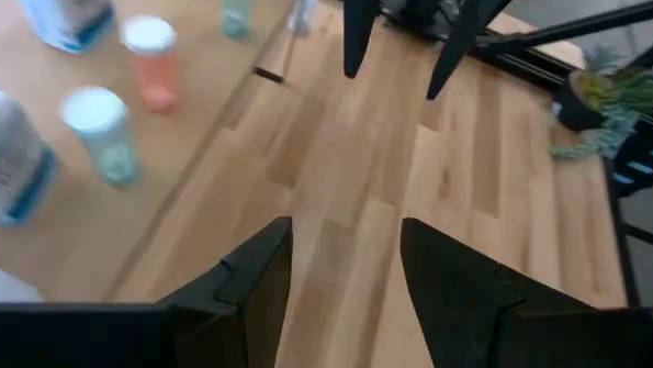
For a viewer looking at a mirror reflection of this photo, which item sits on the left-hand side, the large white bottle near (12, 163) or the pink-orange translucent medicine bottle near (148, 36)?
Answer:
the pink-orange translucent medicine bottle
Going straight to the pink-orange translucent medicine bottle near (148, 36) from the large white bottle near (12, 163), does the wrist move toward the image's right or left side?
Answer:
right
